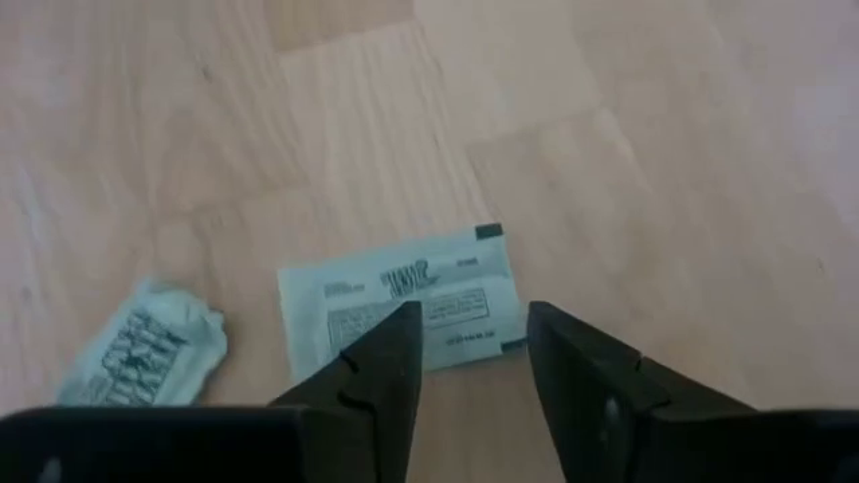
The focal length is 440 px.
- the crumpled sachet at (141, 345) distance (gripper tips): 86mm
